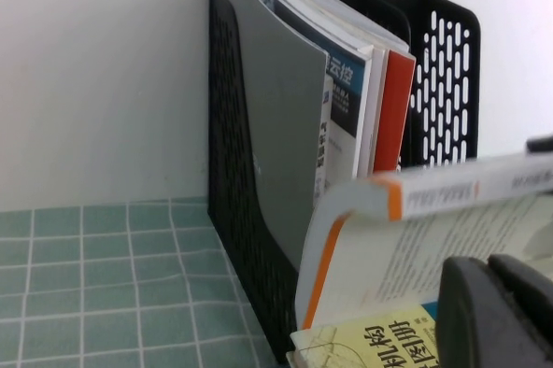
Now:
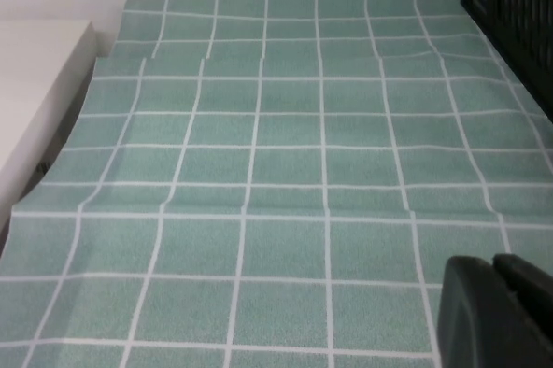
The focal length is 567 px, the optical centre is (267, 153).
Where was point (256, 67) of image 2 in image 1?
[19, 306]
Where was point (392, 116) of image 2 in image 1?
[144, 350]
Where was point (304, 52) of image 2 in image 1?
[67, 280]
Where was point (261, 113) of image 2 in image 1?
[23, 361]
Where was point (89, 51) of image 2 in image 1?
out of view
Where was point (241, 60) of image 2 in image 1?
[5, 294]
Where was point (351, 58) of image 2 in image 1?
[111, 284]
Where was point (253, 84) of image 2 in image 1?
[16, 326]
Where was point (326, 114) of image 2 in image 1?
[85, 355]
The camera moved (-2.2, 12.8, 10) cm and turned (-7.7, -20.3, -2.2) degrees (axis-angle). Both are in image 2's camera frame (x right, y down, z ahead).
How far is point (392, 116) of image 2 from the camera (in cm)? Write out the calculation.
In image 1: (144, 350)
Lens distortion: small
Without the rotation = (144, 350) rotated by (7.7, 20.3, 2.2) degrees = (343, 264)
Parallax in y = 264 - 116 = 148 px
Pixels from centre = 264 - 153 = 111 px
Depth = (focal length · move down - pixels from centre · move ahead) / parallax = (567 · 12.8 - 111 · 10) / 148 = (7257.6 - 1110) / 148 = 6147.6 / 148 = 41.5 cm
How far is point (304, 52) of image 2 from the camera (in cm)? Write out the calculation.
In image 1: (67, 280)
Lens distortion: small
Without the rotation = (67, 280) rotated by (7.7, 20.3, 2.2) degrees = (275, 193)
Parallax in y = 193 - 52 = 141 px
Pixels from centre = 193 - 153 = 40 px
Depth = (focal length · move down - pixels from centre · move ahead) / parallax = (567 · 12.8 - 40 · 10) / 141 = (7257.6 - 400) / 141 = 6857.6 / 141 = 48.6 cm
